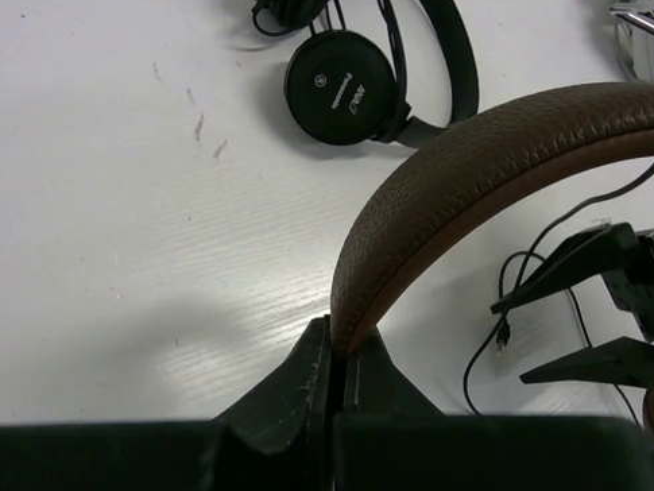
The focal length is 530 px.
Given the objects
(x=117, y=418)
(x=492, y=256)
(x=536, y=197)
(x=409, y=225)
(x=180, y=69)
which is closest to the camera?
(x=409, y=225)

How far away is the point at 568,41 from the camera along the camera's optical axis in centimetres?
49.6

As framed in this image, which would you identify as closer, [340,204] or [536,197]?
[340,204]

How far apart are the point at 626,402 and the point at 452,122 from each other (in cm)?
26.8

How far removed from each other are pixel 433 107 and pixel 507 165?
0.322 metres

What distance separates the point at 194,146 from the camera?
31.9 centimetres

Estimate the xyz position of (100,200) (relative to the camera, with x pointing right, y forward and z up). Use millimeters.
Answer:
(-120, 291, 24)

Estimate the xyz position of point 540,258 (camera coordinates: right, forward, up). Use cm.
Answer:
(17.0, 40.8, -1.0)

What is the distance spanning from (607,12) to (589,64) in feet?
0.274

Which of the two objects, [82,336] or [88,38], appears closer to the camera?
[82,336]

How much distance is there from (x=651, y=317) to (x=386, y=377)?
0.871 ft

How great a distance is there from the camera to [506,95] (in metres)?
0.440

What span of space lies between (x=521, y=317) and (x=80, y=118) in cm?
31.7

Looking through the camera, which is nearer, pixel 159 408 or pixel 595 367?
pixel 159 408

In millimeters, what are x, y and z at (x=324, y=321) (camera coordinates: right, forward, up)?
(-1, 142, -20)

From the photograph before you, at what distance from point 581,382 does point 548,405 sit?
0.041 meters

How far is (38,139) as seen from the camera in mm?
286

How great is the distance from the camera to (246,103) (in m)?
0.340

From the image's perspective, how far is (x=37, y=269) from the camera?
27.0cm

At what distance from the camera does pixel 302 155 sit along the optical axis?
346mm

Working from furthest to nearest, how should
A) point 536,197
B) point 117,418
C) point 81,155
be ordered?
point 536,197, point 81,155, point 117,418

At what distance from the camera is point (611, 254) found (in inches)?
11.01

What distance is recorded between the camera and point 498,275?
387 mm
